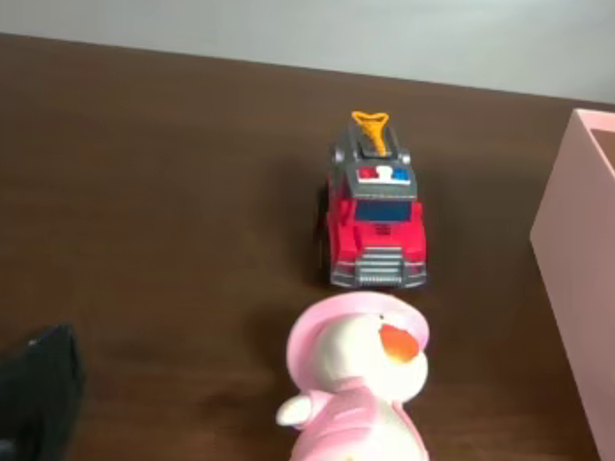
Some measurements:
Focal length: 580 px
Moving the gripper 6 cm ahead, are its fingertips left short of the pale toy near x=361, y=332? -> yes
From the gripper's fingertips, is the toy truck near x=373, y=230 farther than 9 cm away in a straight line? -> yes
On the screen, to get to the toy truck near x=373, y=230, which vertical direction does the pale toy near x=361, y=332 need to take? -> up
